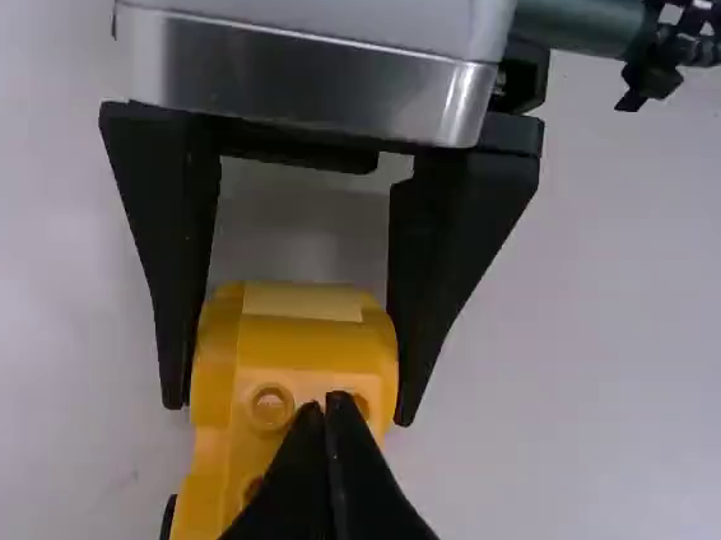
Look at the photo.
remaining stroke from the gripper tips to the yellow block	0.9 inches
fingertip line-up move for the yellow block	0.4 inches left, 0.1 inches up
